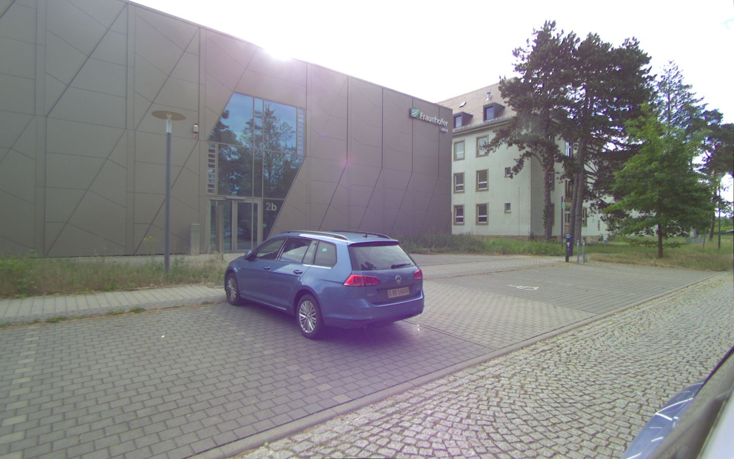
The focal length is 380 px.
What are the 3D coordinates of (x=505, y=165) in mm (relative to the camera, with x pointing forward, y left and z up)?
(37695, -14245, 5660)

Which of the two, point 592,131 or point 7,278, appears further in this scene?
point 592,131

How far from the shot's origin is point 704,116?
5334 cm

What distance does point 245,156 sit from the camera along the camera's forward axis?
39.3 m

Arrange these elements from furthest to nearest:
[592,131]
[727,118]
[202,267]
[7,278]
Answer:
[727,118] → [592,131] → [202,267] → [7,278]

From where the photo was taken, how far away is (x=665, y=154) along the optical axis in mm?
19358

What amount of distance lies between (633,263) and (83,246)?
23.7m

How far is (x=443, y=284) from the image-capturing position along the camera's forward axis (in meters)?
10.3

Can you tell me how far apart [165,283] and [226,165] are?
33.3m

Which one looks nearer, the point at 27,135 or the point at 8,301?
the point at 8,301

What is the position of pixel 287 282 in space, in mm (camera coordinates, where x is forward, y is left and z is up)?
(5888, 1156, -853)

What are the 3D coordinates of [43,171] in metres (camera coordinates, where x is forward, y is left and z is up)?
(13.54, 11.39, 1.85)

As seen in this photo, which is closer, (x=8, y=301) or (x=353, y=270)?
(x=353, y=270)

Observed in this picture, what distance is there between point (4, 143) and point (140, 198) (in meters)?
4.37

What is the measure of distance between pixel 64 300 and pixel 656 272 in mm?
18345

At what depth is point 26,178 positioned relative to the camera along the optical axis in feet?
43.5

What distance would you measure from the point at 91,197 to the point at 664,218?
25.6 meters

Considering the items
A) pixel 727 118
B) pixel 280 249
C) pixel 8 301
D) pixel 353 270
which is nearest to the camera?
pixel 353 270

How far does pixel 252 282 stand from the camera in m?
6.74

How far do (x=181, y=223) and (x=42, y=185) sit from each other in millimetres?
4785

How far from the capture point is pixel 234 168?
41042 millimetres

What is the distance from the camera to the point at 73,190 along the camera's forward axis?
1410 centimetres

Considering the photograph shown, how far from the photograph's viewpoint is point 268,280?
6.23 metres
